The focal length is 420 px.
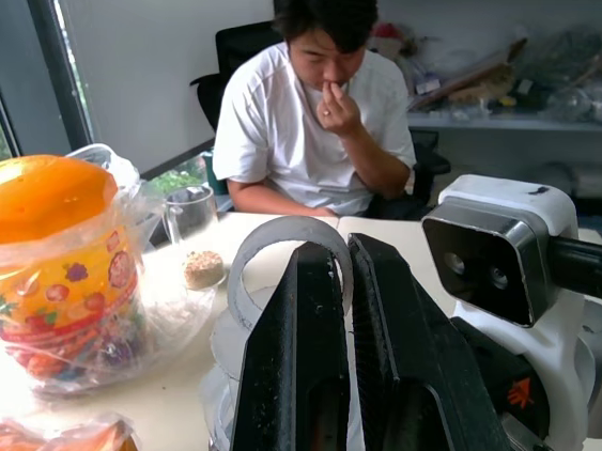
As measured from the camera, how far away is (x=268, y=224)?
0.099 m

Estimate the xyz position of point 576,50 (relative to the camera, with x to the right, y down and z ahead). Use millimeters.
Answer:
(900, -572, 1356)

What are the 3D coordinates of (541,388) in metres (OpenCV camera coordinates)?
(0.082, 0.056, 0.144)

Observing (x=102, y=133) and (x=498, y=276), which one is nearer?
(x=498, y=276)

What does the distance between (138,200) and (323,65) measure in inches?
22.01

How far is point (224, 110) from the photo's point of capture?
3.312ft

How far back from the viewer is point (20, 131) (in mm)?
995

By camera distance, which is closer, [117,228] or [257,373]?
[257,373]

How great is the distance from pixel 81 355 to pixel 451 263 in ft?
1.161

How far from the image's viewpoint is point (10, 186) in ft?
1.131

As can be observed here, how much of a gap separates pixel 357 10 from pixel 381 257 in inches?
32.04

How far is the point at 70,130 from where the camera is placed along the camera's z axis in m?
0.941

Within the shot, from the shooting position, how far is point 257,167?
100.5 centimetres

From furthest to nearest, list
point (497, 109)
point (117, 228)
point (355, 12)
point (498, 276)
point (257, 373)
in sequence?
1. point (497, 109)
2. point (355, 12)
3. point (117, 228)
4. point (498, 276)
5. point (257, 373)

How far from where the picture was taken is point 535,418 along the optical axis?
5.51 inches

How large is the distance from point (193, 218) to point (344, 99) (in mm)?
471

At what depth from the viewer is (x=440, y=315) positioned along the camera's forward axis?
0.071 metres

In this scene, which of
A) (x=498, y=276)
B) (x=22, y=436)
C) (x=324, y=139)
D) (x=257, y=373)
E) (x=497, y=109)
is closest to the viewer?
(x=257, y=373)

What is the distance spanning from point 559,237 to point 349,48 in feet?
2.509

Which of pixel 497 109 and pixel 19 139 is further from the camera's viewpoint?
pixel 497 109

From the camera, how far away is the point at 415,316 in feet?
0.227

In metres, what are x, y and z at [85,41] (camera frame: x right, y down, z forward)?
(-0.475, -0.407, 0.908)

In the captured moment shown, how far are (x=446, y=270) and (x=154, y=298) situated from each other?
0.369 meters
